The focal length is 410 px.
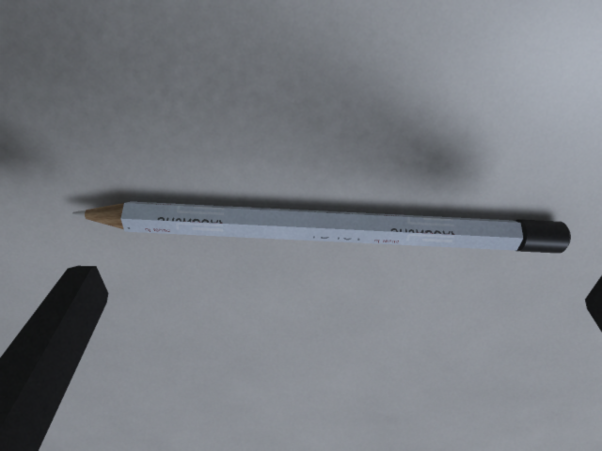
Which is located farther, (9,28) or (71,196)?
(71,196)

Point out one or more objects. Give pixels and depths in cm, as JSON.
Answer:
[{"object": "pencil", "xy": [334, 226], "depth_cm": 11.3}]

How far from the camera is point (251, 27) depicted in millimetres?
89

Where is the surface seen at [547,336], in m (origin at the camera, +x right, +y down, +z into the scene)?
(0.094, 0.042, 0.156)

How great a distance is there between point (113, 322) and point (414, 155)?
0.12 metres

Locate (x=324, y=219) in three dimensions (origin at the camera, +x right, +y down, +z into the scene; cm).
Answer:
(0.7, -0.2, 11.4)

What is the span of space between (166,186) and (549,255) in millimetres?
119

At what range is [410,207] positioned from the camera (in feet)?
0.39

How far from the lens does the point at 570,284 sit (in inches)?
5.42

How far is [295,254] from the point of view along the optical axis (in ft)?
0.43

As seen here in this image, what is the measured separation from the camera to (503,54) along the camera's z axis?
0.301 feet

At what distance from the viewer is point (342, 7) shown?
3.40 inches

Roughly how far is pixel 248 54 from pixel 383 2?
0.03 meters

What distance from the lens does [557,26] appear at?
3.47 inches

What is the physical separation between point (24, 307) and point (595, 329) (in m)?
0.21

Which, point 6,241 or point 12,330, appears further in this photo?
point 12,330

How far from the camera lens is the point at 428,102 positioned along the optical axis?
0.325 ft
